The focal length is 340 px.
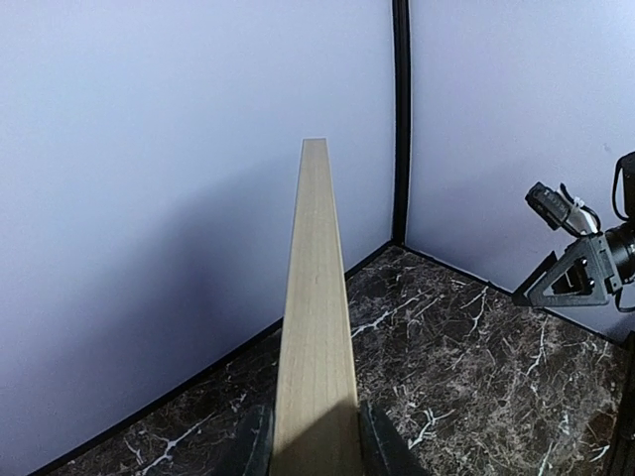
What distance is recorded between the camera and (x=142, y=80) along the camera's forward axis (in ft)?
1.29

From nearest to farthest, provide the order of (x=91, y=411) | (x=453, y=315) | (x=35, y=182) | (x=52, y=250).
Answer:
(x=35, y=182) → (x=52, y=250) → (x=91, y=411) → (x=453, y=315)

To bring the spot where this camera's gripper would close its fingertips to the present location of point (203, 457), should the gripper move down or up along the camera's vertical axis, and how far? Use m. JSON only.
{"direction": "down", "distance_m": 0.309}

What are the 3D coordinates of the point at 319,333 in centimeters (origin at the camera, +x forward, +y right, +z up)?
(12.1, 0.4, -3.4)

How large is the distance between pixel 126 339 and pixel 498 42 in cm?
92.9

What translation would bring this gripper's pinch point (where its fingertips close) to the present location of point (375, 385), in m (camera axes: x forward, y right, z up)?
(0.484, 0.120, -0.213)

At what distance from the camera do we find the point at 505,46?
0.56 metres

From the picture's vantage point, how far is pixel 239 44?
1.552ft

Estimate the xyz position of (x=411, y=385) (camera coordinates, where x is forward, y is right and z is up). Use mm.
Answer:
(566, 188, -267)

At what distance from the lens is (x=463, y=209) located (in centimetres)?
81.8

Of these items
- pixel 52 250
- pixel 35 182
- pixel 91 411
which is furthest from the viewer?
pixel 91 411

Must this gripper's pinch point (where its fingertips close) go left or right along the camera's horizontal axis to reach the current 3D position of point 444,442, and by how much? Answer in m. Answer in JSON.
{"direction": "right", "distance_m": 0.218}

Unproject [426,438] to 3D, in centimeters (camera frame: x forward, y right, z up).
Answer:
(47.0, 19.2, -32.7)

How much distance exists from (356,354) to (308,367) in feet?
1.88

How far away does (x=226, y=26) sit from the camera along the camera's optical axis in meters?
0.45

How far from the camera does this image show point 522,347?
0.59m

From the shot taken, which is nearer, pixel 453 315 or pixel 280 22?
pixel 280 22

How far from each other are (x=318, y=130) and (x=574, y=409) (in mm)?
745

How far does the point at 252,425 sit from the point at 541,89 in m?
0.77

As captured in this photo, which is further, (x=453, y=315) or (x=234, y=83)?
(x=453, y=315)

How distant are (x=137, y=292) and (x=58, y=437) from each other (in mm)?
346

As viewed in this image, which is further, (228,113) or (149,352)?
(149,352)

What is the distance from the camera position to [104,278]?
45.0cm

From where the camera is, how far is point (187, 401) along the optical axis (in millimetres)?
568

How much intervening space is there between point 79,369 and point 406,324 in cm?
64.1

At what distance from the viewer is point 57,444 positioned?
43.5 centimetres

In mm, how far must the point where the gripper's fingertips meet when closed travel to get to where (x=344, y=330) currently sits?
37
